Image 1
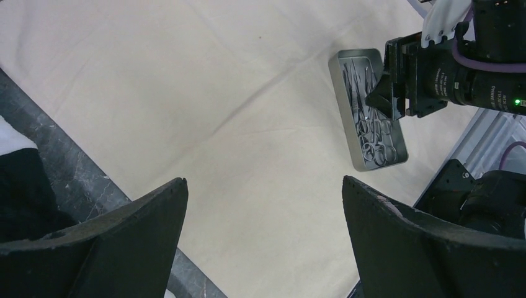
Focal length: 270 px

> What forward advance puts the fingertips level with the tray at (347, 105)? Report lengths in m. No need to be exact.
0.26
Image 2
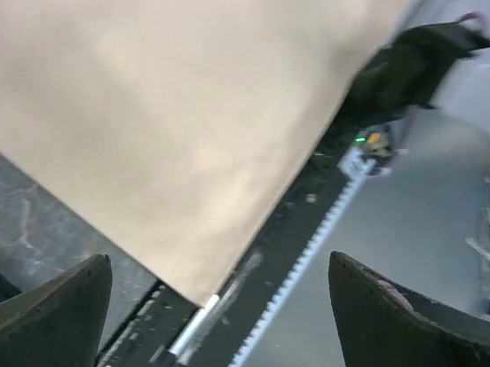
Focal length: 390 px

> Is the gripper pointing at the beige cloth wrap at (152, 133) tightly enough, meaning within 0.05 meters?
nope
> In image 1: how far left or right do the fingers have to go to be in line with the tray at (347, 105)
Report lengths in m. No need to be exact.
right by 0.14
